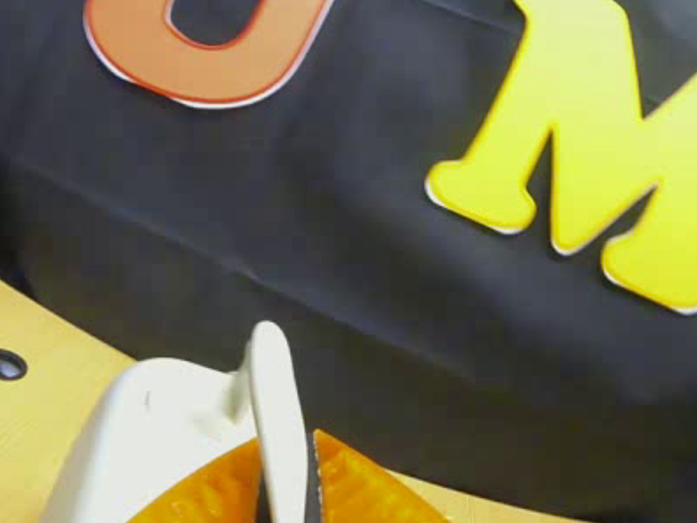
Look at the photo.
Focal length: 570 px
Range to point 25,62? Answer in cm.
The depth is 51.4 cm.

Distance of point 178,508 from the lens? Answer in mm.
Point 178,508 sits about 103 mm away.

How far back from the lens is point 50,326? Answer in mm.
Close to 583 mm.

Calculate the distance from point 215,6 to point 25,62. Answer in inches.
They're about 9.3 in apart.

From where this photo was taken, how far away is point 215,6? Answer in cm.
Maybe 49.7 cm.

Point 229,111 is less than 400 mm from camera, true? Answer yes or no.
No

